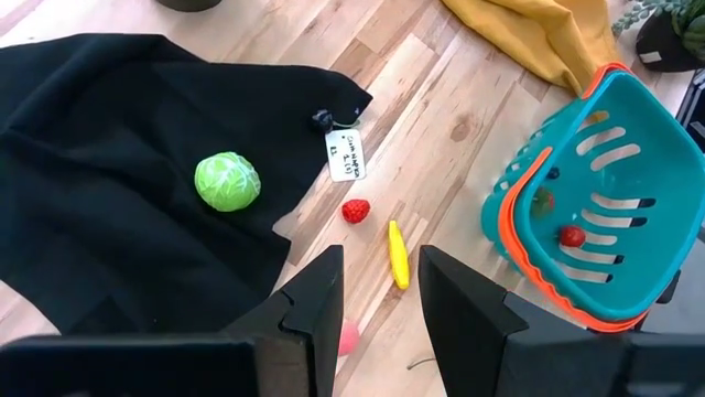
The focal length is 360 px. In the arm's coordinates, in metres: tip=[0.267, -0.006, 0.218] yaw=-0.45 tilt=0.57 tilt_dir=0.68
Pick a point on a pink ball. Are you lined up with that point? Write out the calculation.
Pink ball: at (350, 331)
Spot straight below the gripper: (301, 262)
Offset right in the image ≈ 0.044 m
Offset up in the image ≈ -0.062 m
Image right, in the arm's axes = (cos(yaw), sin(yaw)) = (cos(-0.45), sin(-0.45)) = (0.900, -0.435)
Image up, in the arm's axes = (-sin(yaw), cos(yaw)) = (0.435, 0.900)
Move = offset right · image right + offset up · image up = 0.044 · (0.900, -0.435) + (-0.062) · (0.435, 0.900) = (0.013, -0.075) m
New position = tip + move = (0.267, -0.006) + (0.013, -0.075) = (0.280, -0.081) m
Distance to move = √(0.013² + (-0.075)²) = 0.076 m
Lined up (within 0.02 m)? 0.076 ≥ 0.02, so no
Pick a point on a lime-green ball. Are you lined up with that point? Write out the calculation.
Lime-green ball: at (228, 185)
Spot straight below the gripper: (301, 262)
Offset right in the image ≈ -0.064 m
Offset up in the image ≈ 0.060 m
Image right, in the arm's axes = (cos(yaw), sin(yaw)) = (cos(-0.45), sin(-0.45)) = (0.900, -0.435)
Image up, in the arm's axes = (-sin(yaw), cos(yaw)) = (0.435, 0.900)
Move = offset right · image right + offset up · image up = -0.064 · (0.900, -0.435) + 0.060 · (0.435, 0.900) = (-0.032, 0.082) m
New position = tip + move = (0.267, -0.006) + (-0.032, 0.082) = (0.235, 0.076) m
Distance to move = √((-0.032)² + 0.082²) = 0.088 m
Lined up (within 0.02 m)? 0.088 ≥ 0.02, so no
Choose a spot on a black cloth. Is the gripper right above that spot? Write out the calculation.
Black cloth: at (128, 259)
Spot straight below the gripper: (301, 262)
Offset right in the image ≈ -0.137 m
Offset up in the image ≈ 0.003 m
Image right, in the arm's axes = (cos(yaw), sin(yaw)) = (cos(-0.45), sin(-0.45)) = (0.900, -0.435)
Image up, in the arm's axes = (-sin(yaw), cos(yaw)) = (0.435, 0.900)
Move = offset right · image right + offset up · image up = -0.137 · (0.900, -0.435) + 0.003 · (0.435, 0.900) = (-0.122, 0.062) m
New position = tip + move = (0.267, -0.006) + (-0.122, 0.062) = (0.145, 0.056) m
Distance to move = √((-0.122)² + 0.062²) = 0.137 m
Lined up (within 0.02 m)? 0.137 ≥ 0.02, so no
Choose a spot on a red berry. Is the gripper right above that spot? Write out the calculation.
Red berry: at (356, 208)
Spot straight below the gripper: (301, 262)
Offset right in the image ≈ 0.049 m
Offset up in the image ≈ 0.049 m
Image right, in the arm's axes = (cos(yaw), sin(yaw)) = (cos(-0.45), sin(-0.45)) = (0.900, -0.435)
Image up, in the arm's axes = (-sin(yaw), cos(yaw)) = (0.435, 0.900)
Move = offset right · image right + offset up · image up = 0.049 · (0.900, -0.435) + 0.049 · (0.435, 0.900) = (0.065, 0.023) m
New position = tip + move = (0.267, -0.006) + (0.065, 0.023) = (0.332, 0.017) m
Distance to move = √(0.065² + 0.023²) = 0.069 m
Lined up (within 0.02 m)? 0.069 ≥ 0.02, so no
